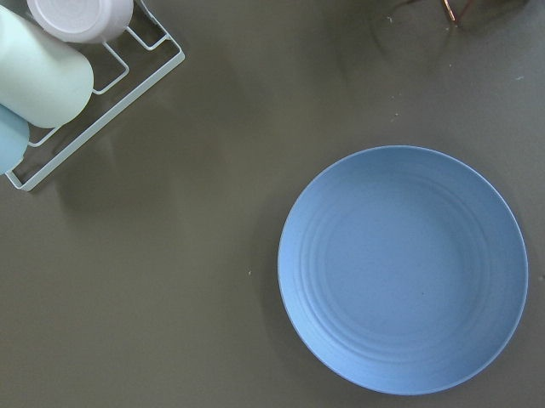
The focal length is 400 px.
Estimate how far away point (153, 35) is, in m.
0.440
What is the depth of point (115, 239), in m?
0.412
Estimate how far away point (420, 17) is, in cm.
42.3
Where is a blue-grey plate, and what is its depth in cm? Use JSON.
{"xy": [404, 263], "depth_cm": 38.6}
